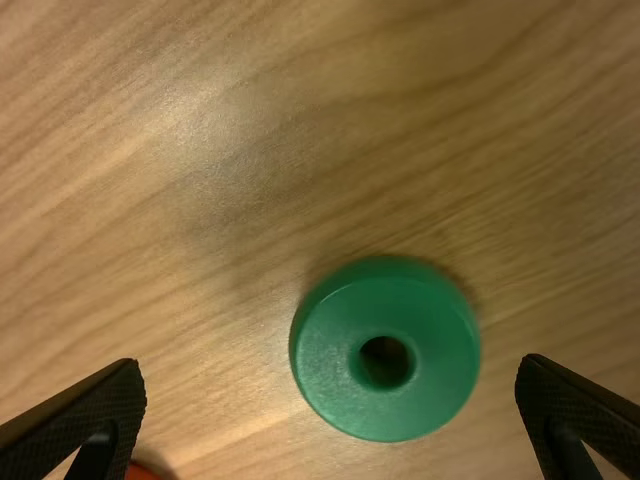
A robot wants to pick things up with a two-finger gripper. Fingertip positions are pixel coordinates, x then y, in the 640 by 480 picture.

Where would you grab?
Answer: [[264, 347], [506, 329]]

